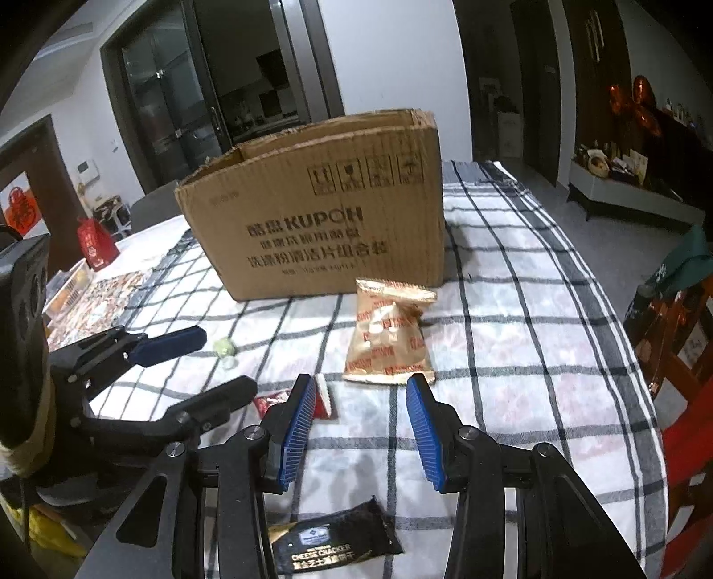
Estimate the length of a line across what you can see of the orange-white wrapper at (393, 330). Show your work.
Physical size ≈ 7.7 cm
Edges: (388, 384), (398, 282)
Size in pixels = √((398 - 388)² + (384 - 282)²) = 102 px
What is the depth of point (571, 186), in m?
1.625
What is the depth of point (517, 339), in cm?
19.4
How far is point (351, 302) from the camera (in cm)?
26.1
